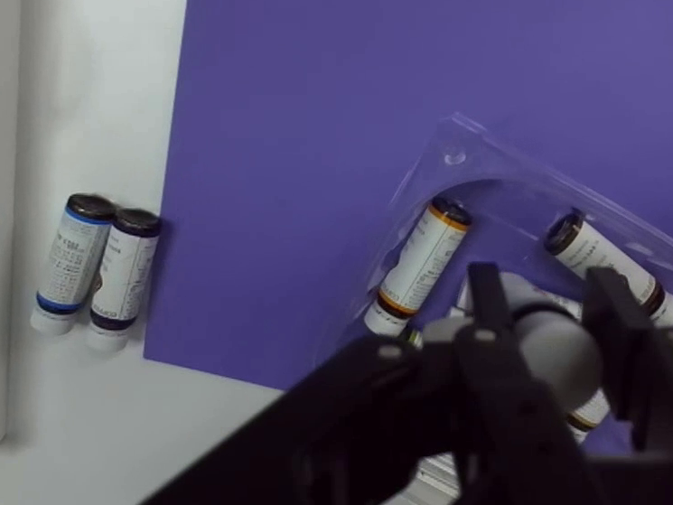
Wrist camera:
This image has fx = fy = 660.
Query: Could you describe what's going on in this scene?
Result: A dark gripper is reaching in from the bottom of the view over a clear plastic container that holds several small labelled bottles. The container sits on a purple surface, and two more bottles lie side by side on the white surface to the left.
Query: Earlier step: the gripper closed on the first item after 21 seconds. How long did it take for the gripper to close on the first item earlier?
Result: It took 21 seconds.
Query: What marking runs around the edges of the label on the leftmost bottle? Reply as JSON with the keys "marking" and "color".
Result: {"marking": "bands", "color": "blue"}
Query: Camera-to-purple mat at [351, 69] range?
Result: Around 33.5 cm
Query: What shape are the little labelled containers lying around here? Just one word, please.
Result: Cylindrical
